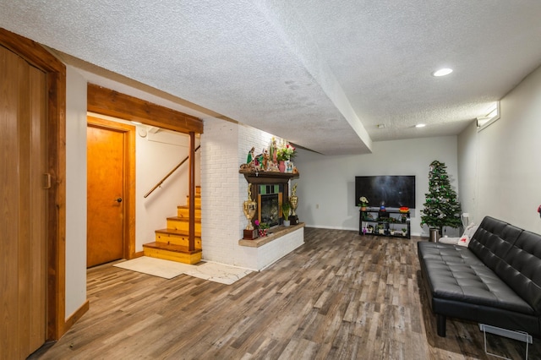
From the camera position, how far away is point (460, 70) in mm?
2498

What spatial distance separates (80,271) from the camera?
99.3 inches

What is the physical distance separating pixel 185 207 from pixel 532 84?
5245 millimetres

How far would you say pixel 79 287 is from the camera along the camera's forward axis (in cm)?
252

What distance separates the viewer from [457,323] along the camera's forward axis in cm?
244

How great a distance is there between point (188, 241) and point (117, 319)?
188cm

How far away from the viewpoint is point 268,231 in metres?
4.62

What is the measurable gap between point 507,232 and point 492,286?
0.82 meters

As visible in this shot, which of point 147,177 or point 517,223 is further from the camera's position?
point 147,177

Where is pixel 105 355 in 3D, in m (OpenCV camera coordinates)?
(-1.28, 1.36, 1.98)

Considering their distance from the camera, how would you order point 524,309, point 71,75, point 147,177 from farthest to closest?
point 147,177
point 71,75
point 524,309

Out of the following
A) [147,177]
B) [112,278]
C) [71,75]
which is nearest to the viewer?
[71,75]

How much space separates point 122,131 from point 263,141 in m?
2.42

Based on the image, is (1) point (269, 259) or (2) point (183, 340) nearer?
(2) point (183, 340)

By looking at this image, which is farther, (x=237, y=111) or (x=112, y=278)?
(x=112, y=278)

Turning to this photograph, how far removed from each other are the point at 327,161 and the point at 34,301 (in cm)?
666

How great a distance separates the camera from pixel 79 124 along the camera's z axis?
251cm

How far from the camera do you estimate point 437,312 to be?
2135mm

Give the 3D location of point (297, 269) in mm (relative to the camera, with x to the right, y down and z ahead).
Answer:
(425, 1379, 3943)

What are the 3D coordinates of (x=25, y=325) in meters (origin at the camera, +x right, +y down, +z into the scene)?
(-1.82, 1.08, 1.89)

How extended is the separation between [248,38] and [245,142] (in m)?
2.78

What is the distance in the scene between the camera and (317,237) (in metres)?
6.29

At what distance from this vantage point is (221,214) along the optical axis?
164 inches
